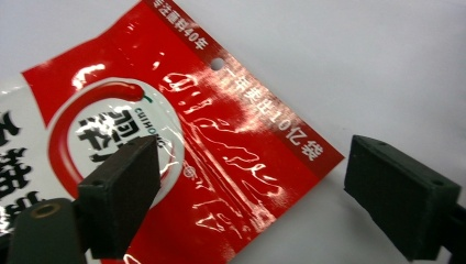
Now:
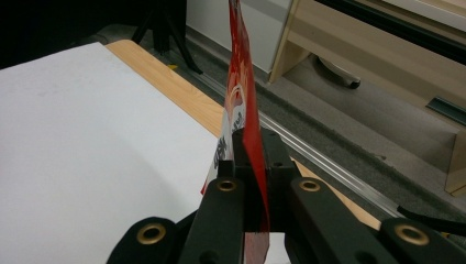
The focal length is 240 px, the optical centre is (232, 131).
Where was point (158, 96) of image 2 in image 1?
out of view
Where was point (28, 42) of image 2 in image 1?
out of view
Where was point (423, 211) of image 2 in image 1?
out of view
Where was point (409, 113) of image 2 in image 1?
out of view
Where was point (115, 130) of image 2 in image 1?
out of view
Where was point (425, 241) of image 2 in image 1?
on the gripper
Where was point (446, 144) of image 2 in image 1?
out of view
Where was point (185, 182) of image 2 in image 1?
out of view
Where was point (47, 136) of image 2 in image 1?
out of view
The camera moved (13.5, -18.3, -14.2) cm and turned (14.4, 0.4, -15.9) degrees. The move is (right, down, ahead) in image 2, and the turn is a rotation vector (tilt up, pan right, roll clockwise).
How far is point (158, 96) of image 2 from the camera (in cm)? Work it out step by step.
In image 1: out of view, so can't triangulate
Depth ~ 51.0 cm
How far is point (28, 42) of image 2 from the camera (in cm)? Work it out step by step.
In image 1: out of view, so can't triangulate
Depth ~ 131.1 cm
